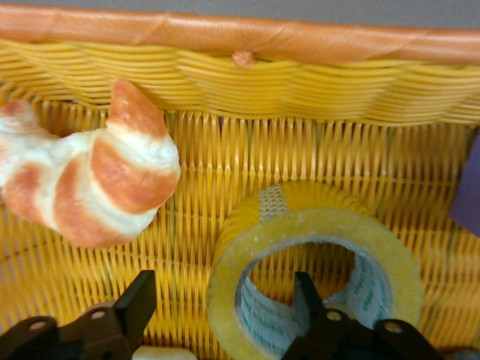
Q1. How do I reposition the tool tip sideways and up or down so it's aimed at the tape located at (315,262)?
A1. 6.0 cm right and 0.5 cm up in the gripper's own frame.

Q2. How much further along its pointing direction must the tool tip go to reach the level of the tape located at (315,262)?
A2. Estimated 3.5 cm.

